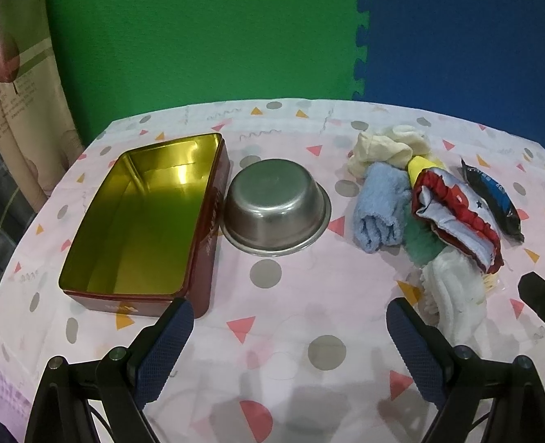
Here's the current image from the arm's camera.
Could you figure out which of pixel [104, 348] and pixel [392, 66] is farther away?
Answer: pixel [392, 66]
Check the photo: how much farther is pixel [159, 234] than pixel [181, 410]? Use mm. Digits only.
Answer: 128
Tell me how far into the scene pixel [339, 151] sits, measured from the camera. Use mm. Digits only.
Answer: 353
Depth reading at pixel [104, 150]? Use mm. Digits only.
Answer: 463
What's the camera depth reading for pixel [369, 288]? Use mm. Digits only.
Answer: 220
